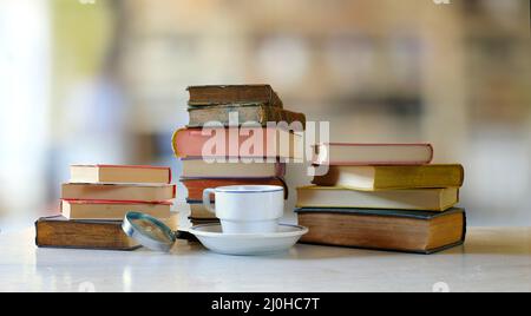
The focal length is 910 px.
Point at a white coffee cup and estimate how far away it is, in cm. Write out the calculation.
Pixel: (247, 208)
Edge pixels: (203, 203), (283, 210)
Size in pixels = √((283 − 203)² + (210 − 203)²) = 80 px
Real size ≈ 10.2 cm
Distance from the camera = focal length × real size / size in pixels = 910 × 10.2 / 80 = 116.0 cm
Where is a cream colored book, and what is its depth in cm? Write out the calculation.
Pixel: (378, 198)
Edge pixels: (297, 197), (458, 199)
Size in pixels = √((458 − 297)² + (199 − 197)²) = 161 px
Real size ≈ 21.4 cm
Distance from the camera = focal length × real size / size in pixels = 910 × 21.4 / 161 = 121.0 cm
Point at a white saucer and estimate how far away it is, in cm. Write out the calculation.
Pixel: (248, 239)
Edge pixels: (189, 231), (306, 232)
Size in pixels = √((306 − 189)² + (232 − 231)²) = 117 px
Real size ≈ 14.8 cm
Distance from the camera = focal length × real size / size in pixels = 910 × 14.8 / 117 = 115.1 cm
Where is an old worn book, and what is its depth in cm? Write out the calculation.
Pixel: (385, 229)
Edge pixels: (299, 223), (465, 231)
Size in pixels = √((465 − 299)² + (231 − 223)²) = 166 px
Real size ≈ 22.0 cm
Distance from the camera = focal length × real size / size in pixels = 910 × 22.0 / 166 = 120.6 cm
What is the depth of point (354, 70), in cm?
166.6
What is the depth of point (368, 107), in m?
1.657
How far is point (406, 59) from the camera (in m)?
1.667
